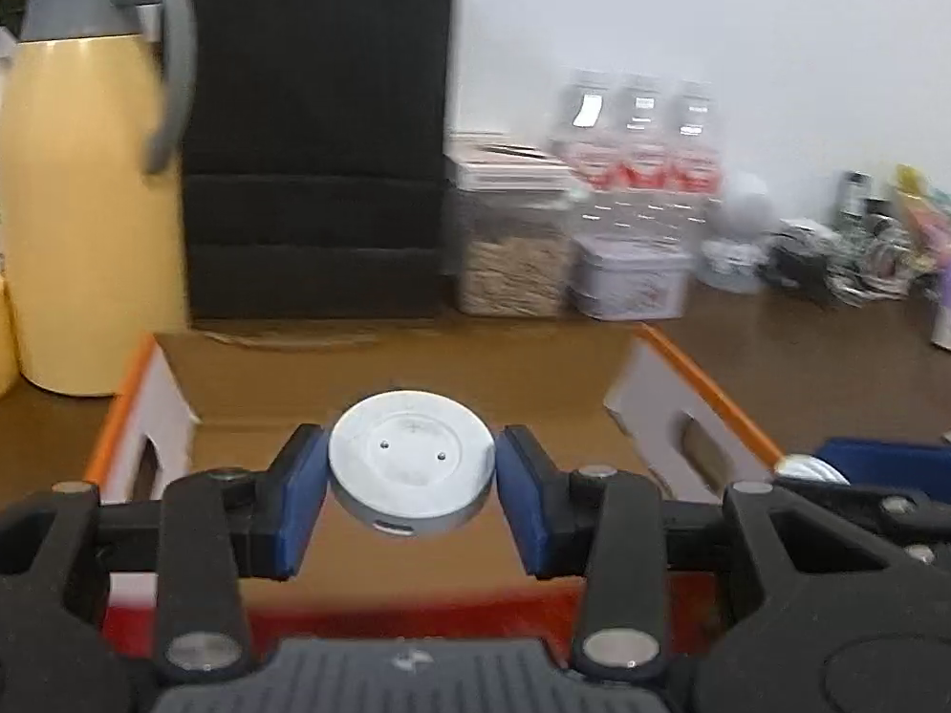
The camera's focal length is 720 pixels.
Depth from the camera, the yellow jug as reference: is the white disc closer or farther?
A) closer B) farther
Answer: A
Seen from the wrist camera, is moving the yellow jug toward the box @ column 648, row 382 a move to the right or to the left?
A) right B) left
Answer: A
Direction check: does moving the yellow jug to the white disc mean going left or right in the image?
A) right B) left
Answer: A
Relative to where the box @ column 648, row 382 is, is the white disc farther from the lens or closer to it?
A) closer B) farther
Answer: A
